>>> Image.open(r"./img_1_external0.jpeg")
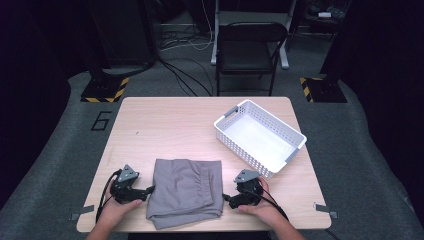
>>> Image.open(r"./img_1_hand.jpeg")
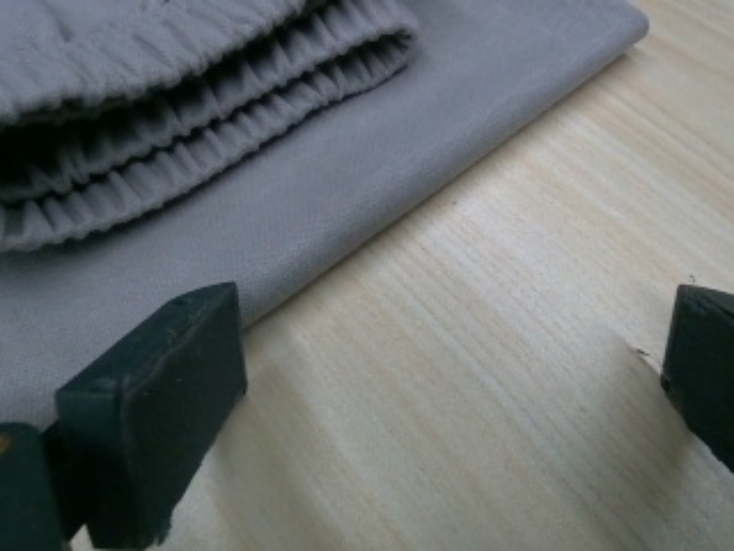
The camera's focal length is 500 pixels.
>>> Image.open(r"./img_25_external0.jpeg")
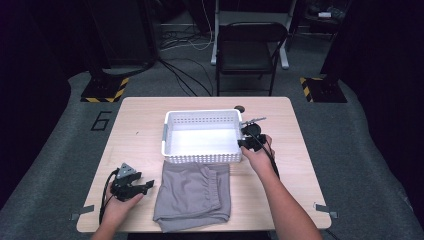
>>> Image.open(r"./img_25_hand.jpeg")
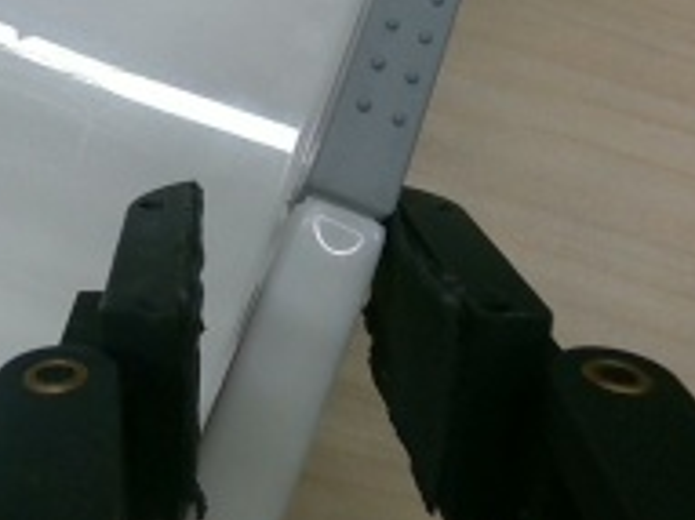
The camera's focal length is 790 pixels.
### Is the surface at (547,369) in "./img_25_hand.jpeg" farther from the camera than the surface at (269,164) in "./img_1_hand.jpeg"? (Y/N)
N

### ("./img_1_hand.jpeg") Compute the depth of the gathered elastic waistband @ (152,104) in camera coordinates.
10.3 cm

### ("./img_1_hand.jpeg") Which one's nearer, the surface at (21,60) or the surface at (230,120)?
the surface at (21,60)

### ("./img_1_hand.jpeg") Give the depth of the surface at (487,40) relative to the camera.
13.6 cm

